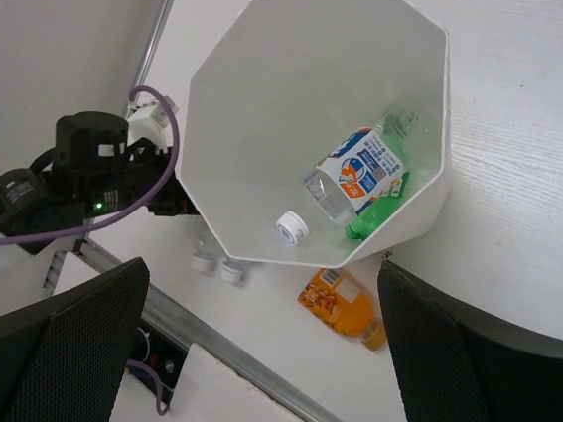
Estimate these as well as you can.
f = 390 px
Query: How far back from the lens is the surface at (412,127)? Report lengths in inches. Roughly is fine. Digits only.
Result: 18
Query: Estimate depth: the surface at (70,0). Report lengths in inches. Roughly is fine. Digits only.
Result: 28
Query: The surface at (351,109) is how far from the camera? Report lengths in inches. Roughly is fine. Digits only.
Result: 18
